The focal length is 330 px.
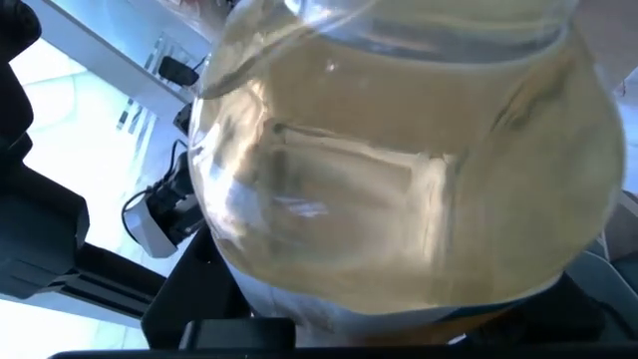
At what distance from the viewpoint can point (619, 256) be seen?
91.3 cm

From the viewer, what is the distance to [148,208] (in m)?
0.591

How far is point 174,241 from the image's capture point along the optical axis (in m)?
0.635

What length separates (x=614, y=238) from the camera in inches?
33.90

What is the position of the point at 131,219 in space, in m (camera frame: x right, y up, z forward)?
(-0.341, -0.077, 0.584)

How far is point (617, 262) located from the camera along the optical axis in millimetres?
895

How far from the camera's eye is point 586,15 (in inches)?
24.35

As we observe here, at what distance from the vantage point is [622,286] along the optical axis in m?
0.859

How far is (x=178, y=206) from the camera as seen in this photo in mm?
616

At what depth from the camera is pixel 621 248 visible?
908 millimetres

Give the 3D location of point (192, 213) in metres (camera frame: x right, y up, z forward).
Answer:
(-0.245, -0.071, 0.630)
